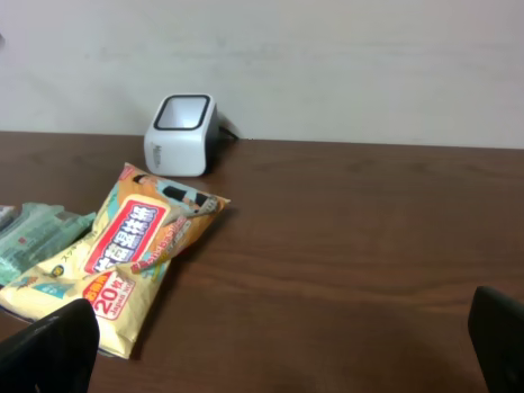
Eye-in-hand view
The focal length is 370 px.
* **gripper lateral delta to the snack bag located at <157, 213>:** 113 mm to the left
* **required lateral move for the teal packet located at <43, 231>:** left
* **remaining end effector advance to the teal packet located at <43, 231>:** 243 mm
* **forward distance from the jaw tips along the gripper's pointing direction to the snack bag located at <157, 213>:** 235 mm
